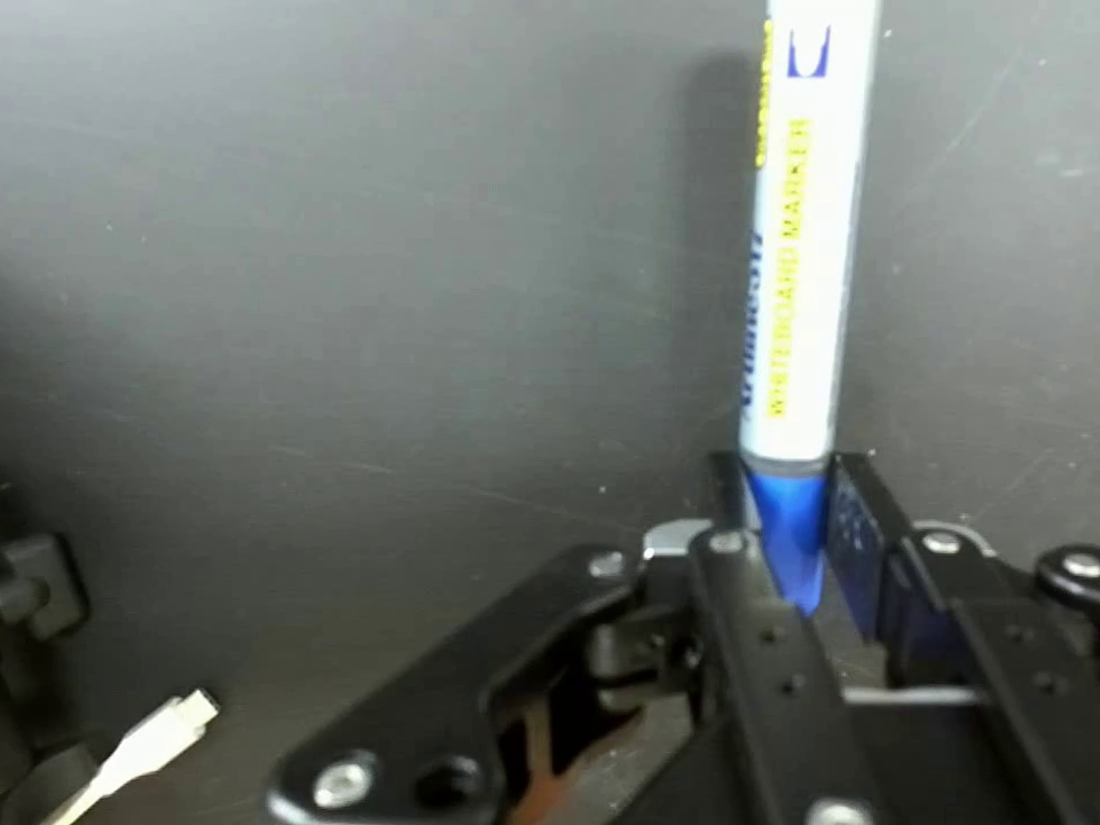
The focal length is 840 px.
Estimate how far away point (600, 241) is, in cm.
18.8
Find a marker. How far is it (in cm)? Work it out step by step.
Position in the image: (785, 324)
Edges: (749, 297), (846, 306)
Size in the image = sqrt((846 - 749)^2 + (306 - 297)^2) = 97 px
Real size ≈ 1.7 cm
Depth = focal length * real size / size in the image = 840 * 1.7 / 97 = 14.7 cm
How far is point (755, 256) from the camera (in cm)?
15.1
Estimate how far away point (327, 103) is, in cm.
17.9
